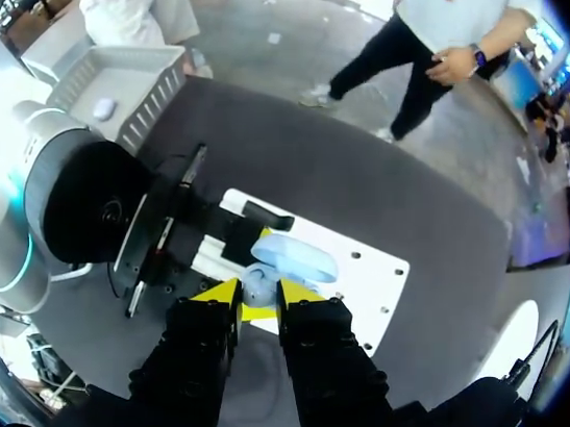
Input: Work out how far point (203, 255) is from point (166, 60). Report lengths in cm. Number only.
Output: 35.1
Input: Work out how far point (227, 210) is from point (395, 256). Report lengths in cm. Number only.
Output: 27.1
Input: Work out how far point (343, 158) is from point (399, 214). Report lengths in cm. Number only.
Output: 12.4
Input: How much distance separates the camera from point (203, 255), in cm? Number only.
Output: 27.4
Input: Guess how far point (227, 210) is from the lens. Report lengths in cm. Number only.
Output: 13.1
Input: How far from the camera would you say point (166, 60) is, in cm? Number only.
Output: 28.7
